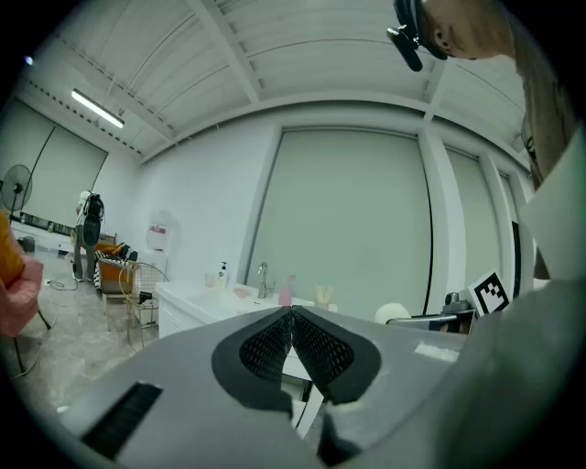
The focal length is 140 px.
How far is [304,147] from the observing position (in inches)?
53.23

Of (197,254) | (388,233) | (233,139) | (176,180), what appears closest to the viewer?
(388,233)

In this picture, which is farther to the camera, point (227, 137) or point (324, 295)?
point (227, 137)

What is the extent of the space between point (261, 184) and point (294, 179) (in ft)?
1.04

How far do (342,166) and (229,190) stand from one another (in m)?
1.12

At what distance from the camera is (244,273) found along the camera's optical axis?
1142 millimetres

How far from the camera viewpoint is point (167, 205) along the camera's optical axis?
155.5cm

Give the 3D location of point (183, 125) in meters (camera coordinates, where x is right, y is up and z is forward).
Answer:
(-1.923, 1.927, 1.661)

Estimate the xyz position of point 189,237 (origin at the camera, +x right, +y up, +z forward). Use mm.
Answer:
(-1094, -38, 1273)

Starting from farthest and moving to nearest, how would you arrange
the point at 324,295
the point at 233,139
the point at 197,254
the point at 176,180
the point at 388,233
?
the point at 176,180 → the point at 233,139 → the point at 197,254 → the point at 388,233 → the point at 324,295

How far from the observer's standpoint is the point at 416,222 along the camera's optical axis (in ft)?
3.06

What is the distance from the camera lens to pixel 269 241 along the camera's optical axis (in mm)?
1194

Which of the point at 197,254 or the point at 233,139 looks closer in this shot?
the point at 197,254

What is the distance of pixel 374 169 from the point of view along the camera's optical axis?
3.660ft

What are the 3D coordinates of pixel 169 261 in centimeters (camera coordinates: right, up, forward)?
(-145.5, -32.4, 130.2)

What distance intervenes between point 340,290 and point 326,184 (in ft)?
2.98

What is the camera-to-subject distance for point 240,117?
157.1 centimetres

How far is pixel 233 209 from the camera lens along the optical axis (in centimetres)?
118.8

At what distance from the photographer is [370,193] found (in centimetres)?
107.8

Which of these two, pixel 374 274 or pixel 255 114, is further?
pixel 255 114

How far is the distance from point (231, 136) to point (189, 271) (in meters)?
1.72

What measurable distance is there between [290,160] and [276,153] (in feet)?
0.72

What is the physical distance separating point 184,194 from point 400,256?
2402 mm
